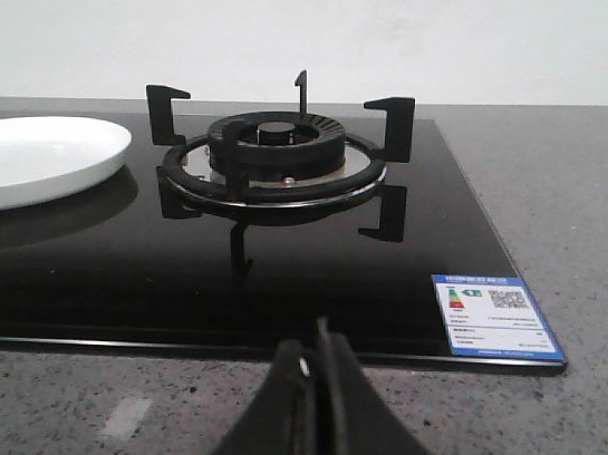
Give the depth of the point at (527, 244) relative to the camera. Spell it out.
thirty-four centimetres
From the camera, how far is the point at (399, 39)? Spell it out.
sixty-six centimetres
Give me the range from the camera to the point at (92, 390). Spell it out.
twenty-two centimetres
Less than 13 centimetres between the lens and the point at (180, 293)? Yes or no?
no
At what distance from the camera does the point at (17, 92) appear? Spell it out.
seventy-three centimetres
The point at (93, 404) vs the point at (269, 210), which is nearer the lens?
the point at (93, 404)
